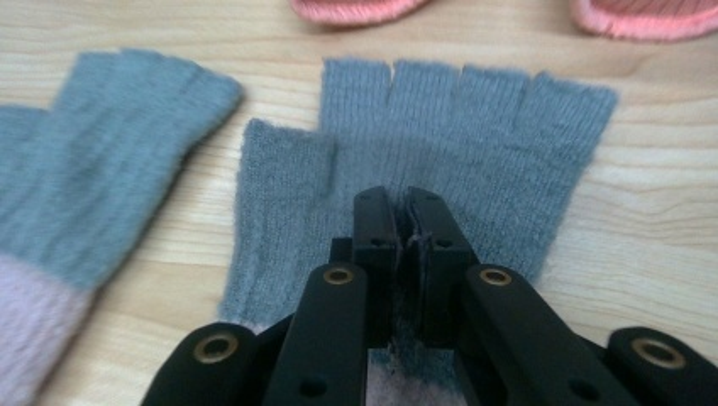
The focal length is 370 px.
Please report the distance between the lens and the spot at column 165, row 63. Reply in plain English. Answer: The z-distance from the camera to the spot at column 165, row 63 is 17.0 cm.
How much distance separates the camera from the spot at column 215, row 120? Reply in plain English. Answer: Relative to the camera, the spot at column 215, row 120 sits at a depth of 15.8 cm.
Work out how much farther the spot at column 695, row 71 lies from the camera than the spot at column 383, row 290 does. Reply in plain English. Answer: Taking the spot at column 383, row 290 as the reference, the spot at column 695, row 71 is farther away by 7.5 cm.
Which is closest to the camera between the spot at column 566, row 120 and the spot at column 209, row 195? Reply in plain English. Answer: Of the two, the spot at column 566, row 120 and the spot at column 209, row 195, the one nearest the camera is the spot at column 566, row 120.
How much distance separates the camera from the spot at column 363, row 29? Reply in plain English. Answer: Relative to the camera, the spot at column 363, row 29 sits at a depth of 17.9 cm.
